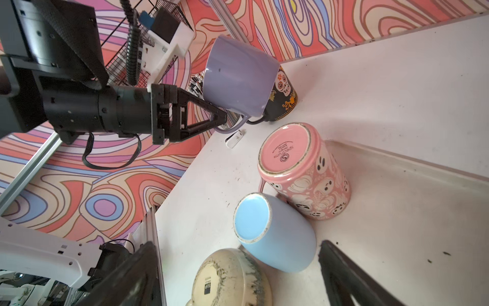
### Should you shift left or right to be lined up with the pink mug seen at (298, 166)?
right

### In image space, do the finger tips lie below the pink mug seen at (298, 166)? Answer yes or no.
yes

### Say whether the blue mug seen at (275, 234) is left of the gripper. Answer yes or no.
no

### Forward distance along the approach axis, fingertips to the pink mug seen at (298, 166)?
9.5 cm

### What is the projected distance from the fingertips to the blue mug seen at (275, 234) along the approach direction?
6.9 cm

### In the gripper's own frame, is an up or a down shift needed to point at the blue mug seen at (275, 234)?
down

